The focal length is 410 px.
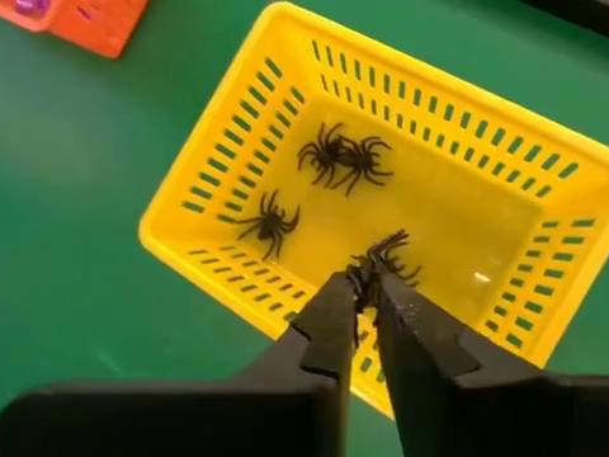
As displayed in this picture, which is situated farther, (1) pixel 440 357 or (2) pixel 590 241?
(2) pixel 590 241

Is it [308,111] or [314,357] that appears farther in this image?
[308,111]

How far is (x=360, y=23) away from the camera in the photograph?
216mm

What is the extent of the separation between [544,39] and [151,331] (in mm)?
248

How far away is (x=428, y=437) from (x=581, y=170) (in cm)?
12.1

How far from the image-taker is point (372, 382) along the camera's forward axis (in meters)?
0.146

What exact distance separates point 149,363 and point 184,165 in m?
0.118

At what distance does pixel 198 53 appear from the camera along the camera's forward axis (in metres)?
0.240

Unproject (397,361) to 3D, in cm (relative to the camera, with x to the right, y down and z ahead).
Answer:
(1.9, 2.7, 8.2)

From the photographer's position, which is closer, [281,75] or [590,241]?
[590,241]

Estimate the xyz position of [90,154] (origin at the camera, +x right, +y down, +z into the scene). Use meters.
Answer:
(-0.125, -0.044, 0.252)

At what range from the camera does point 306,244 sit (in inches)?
8.10

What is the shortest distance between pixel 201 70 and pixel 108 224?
0.333ft

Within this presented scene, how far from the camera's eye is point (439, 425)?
0.062 m

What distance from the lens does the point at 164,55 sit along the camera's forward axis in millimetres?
246

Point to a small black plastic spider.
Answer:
(381,254)

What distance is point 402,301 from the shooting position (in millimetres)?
86

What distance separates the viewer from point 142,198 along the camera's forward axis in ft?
0.784
